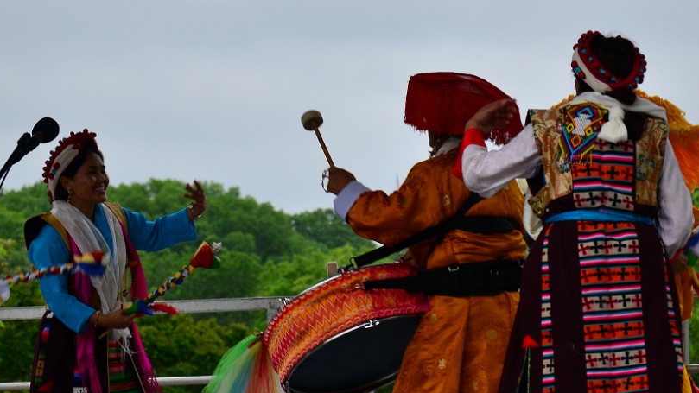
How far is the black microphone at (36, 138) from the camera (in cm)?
953.9
